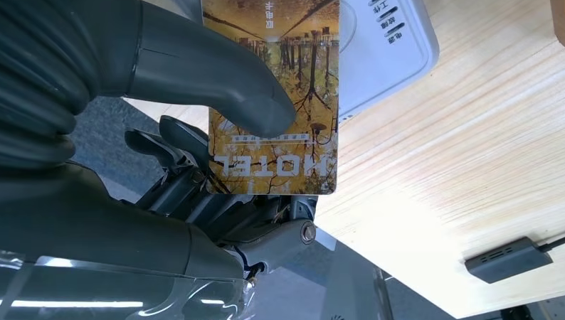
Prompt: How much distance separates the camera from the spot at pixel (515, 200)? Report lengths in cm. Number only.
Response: 26

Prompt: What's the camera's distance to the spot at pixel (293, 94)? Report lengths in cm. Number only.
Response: 12

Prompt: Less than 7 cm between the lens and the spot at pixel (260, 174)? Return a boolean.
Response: False

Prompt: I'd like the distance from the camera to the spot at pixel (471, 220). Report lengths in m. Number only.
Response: 0.29

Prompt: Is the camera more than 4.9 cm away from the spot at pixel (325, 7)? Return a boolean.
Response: True

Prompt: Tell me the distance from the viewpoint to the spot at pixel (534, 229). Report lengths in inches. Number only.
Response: 11

